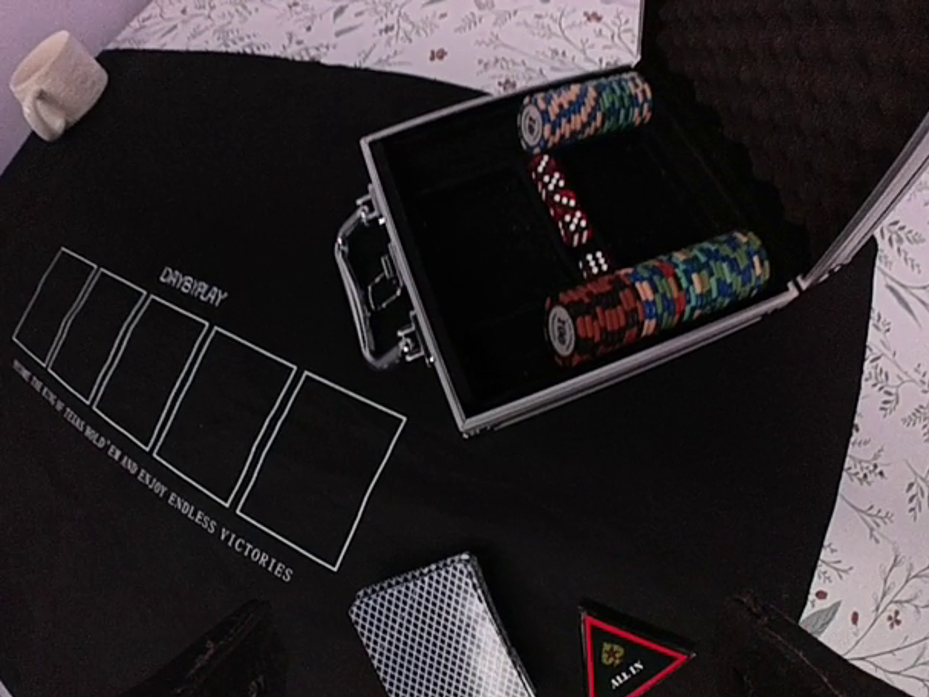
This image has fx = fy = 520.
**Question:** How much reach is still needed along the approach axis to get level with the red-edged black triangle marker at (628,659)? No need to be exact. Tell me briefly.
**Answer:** 8 cm or so.

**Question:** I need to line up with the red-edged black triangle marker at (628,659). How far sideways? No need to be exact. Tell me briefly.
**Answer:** It comes to 7 cm right.

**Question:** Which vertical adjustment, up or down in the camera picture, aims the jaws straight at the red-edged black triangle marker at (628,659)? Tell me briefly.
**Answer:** Shift down, then it points at the red-edged black triangle marker at (628,659).

